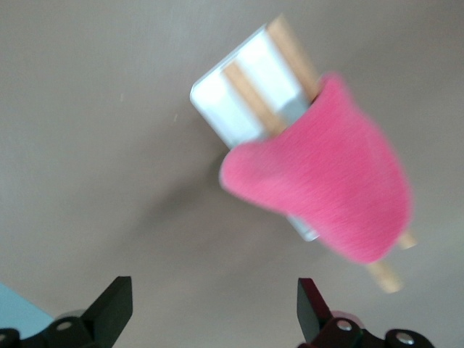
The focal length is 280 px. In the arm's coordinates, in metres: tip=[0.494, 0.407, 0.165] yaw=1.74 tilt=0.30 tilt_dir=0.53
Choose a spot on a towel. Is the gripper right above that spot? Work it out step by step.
Towel: at (326, 181)
Where the gripper would land: (208, 179)
Error right in the picture ≈ 0.082 m
Error up in the picture ≈ 0.041 m
Picture right, in the arm's axes = (cos(yaw), sin(yaw)) = (cos(1.74), sin(1.74)) = (-0.168, 0.986)
Picture up, in the arm's axes = (-sin(yaw), cos(yaw)) = (-0.986, -0.168)
Move = error right · picture right + error up · picture up = 0.082 · (-0.168, 0.986) + 0.041 · (-0.986, -0.168) = (-0.054, 0.074) m
New position = tip + move = (0.494, 0.407) + (-0.054, 0.074) = (0.440, 0.481) m
Length of the move = √((-0.054)² + 0.074²) = 0.092 m
Lined up (within 0.02 m)? 0.092 ≥ 0.02, so no
